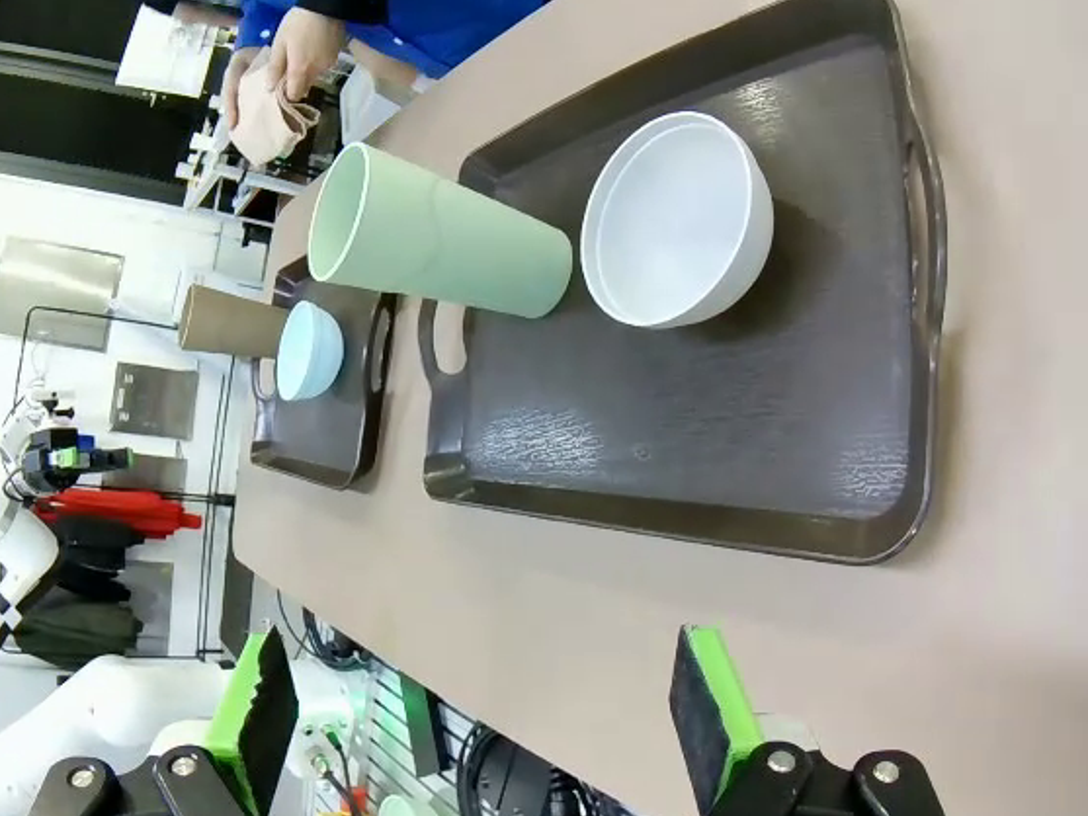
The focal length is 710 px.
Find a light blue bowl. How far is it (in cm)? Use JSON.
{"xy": [313, 348], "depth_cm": 72.4}
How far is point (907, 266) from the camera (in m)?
0.27
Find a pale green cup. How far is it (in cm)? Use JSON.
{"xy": [399, 231], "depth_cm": 38.5}
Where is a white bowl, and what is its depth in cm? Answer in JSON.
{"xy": [678, 213], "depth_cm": 37.2}
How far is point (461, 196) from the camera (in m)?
0.41
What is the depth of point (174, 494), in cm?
418.0
